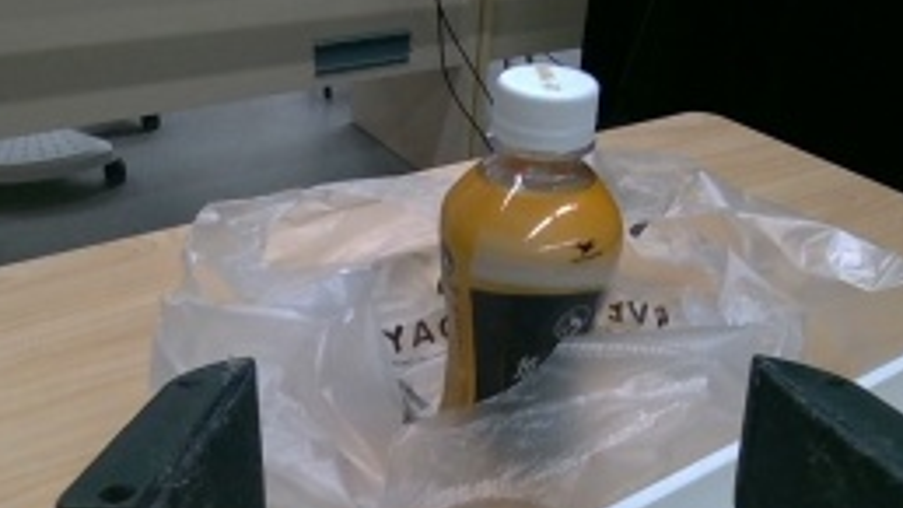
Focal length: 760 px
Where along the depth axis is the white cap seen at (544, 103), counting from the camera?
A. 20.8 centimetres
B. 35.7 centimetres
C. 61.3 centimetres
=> A
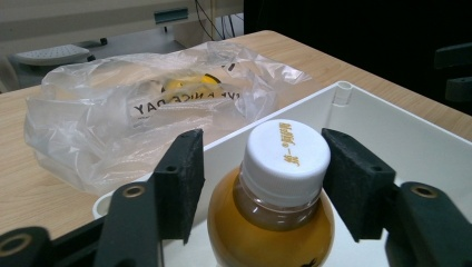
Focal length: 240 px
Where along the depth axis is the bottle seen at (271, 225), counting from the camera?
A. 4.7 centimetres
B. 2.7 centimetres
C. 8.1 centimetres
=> C
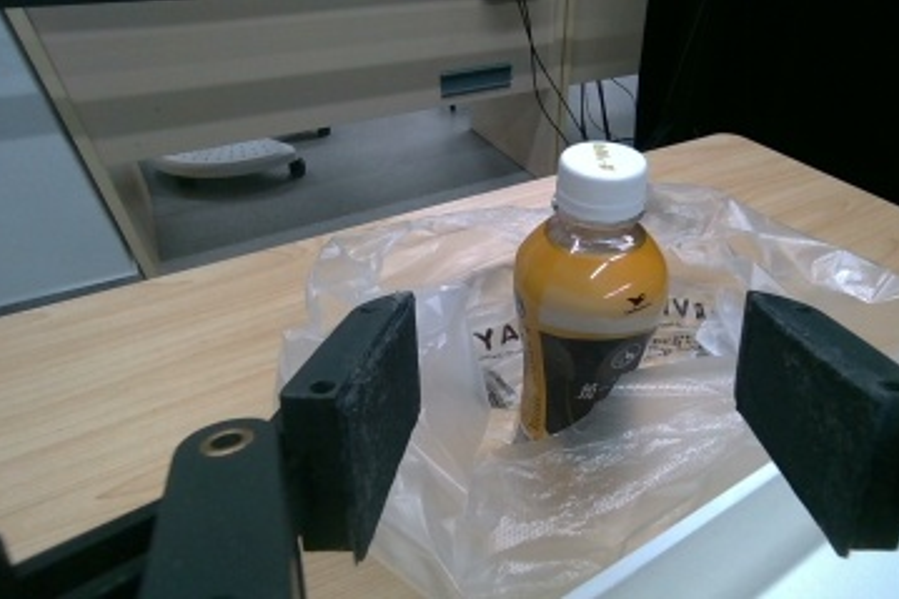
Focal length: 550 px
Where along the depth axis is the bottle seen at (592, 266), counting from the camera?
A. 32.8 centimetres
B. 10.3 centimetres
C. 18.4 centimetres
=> C
